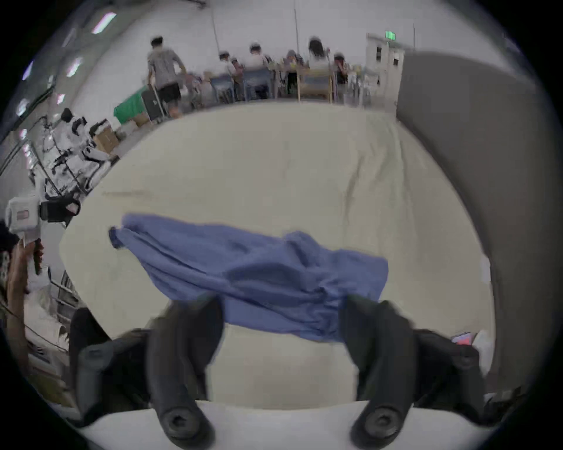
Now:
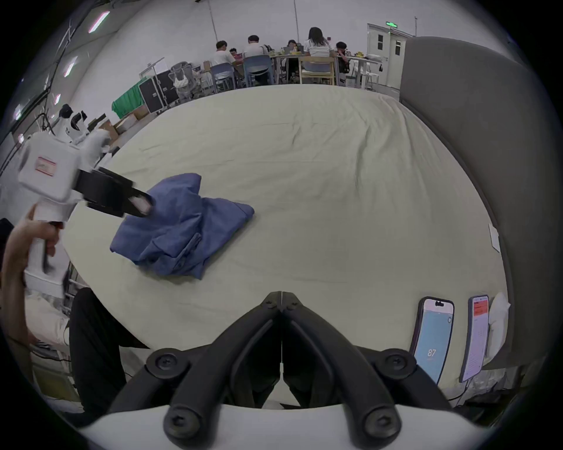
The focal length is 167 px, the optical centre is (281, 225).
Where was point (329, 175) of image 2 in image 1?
[319, 213]
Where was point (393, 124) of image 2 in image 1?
[388, 149]
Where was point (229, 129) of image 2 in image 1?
[225, 155]
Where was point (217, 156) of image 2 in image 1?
[212, 186]
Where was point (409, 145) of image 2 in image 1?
[402, 173]
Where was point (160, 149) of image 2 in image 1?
[157, 170]
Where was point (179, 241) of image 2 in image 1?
moved
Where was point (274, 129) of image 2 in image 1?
[269, 158]
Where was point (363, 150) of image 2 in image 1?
[354, 183]
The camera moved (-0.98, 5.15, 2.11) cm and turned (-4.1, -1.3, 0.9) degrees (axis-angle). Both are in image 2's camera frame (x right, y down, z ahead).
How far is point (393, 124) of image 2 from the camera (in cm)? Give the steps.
Same point in image 1: (388, 149)
Lens distortion: too large to triangulate
Depth ≈ 47.7 cm
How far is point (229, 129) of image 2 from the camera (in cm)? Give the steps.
Same point in image 1: (225, 155)
Lens distortion: too large to triangulate
Depth ≈ 51.5 cm
